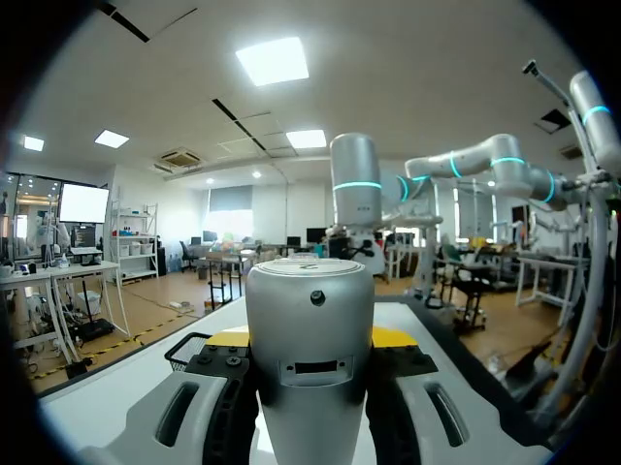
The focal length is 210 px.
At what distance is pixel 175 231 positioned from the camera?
4.55 meters

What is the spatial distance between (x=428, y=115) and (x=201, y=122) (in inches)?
125.40

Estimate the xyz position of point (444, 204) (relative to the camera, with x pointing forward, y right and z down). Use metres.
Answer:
(4.364, 3.243, -0.858)

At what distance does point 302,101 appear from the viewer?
83.57 inches

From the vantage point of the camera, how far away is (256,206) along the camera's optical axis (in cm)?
494.1

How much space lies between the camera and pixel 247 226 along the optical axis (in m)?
4.94

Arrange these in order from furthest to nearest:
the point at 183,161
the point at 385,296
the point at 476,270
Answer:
the point at 183,161 → the point at 476,270 → the point at 385,296

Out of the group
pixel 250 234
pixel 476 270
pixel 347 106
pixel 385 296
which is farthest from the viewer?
pixel 250 234

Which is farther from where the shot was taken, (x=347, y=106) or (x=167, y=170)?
(x=167, y=170)

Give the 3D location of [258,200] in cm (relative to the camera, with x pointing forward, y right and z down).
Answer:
(494.4, -141.1, -97.7)

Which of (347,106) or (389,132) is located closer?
(347,106)

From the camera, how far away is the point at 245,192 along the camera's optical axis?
16.339 ft

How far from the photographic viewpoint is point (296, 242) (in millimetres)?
4701

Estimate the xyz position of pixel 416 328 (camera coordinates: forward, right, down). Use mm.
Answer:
(447, 261, 231)

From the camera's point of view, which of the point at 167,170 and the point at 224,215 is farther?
the point at 224,215

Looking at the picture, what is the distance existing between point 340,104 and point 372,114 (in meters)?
0.50

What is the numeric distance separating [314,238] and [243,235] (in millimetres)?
1879

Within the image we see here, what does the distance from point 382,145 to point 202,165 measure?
3831mm

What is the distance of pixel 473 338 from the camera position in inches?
55.59

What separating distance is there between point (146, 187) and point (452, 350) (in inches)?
222.88

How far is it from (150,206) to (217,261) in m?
3.52

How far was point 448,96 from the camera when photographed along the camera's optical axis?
5.203ft

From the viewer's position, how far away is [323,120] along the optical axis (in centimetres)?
260.6
